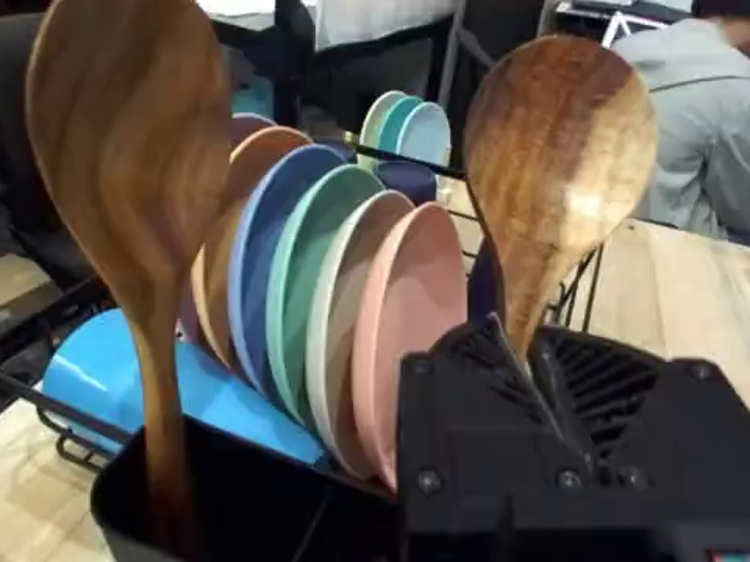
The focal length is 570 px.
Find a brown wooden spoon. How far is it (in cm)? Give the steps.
Position in the image: (555, 156)
Opposite edges: (466, 138), (609, 236)
Span in the image = √((609 − 466)² + (236 − 138)²) = 173 px
Actual span ≈ 6.3 cm
Distance from the camera = focal length × actual span ÷ span in the image = 570 × 6.3 ÷ 173 = 20.8 cm
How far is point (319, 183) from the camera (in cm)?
31.5
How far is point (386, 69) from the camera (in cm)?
218.9
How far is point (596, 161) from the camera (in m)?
0.209
